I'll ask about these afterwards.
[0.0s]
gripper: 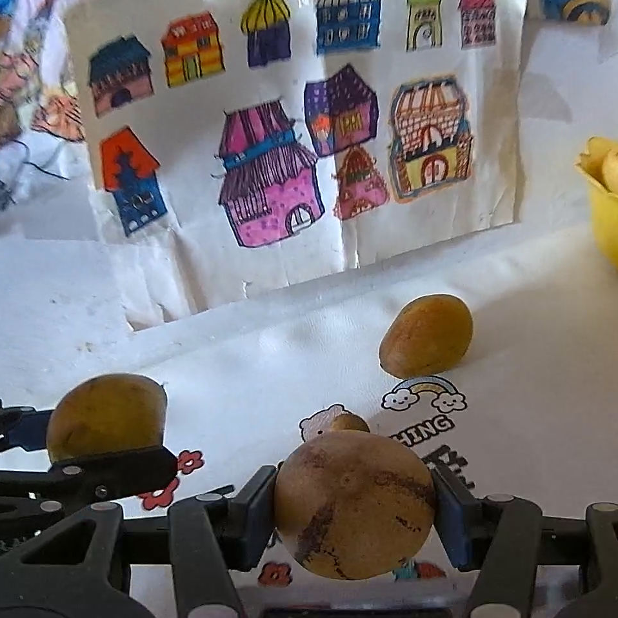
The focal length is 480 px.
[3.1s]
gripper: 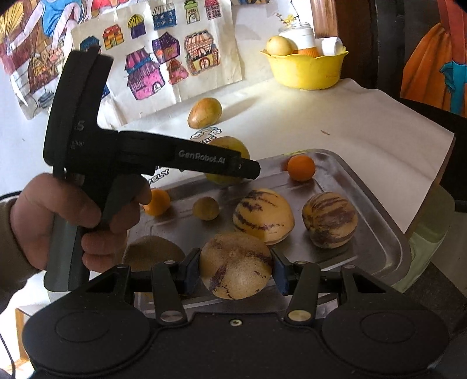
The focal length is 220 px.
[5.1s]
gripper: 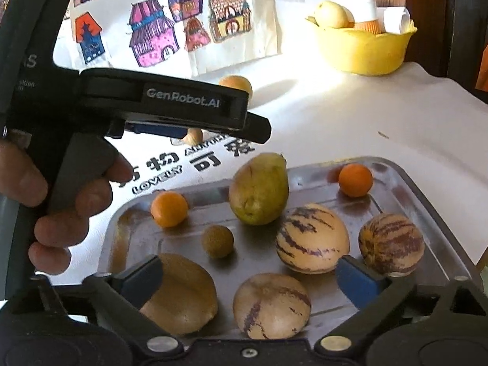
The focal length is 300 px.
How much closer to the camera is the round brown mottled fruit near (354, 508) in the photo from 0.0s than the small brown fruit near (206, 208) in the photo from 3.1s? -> 121 millimeters
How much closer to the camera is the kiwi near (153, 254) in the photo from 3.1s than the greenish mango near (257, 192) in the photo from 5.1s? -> 67 millimeters
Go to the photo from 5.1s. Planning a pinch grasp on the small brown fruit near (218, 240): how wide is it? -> Approx. 27 millimeters
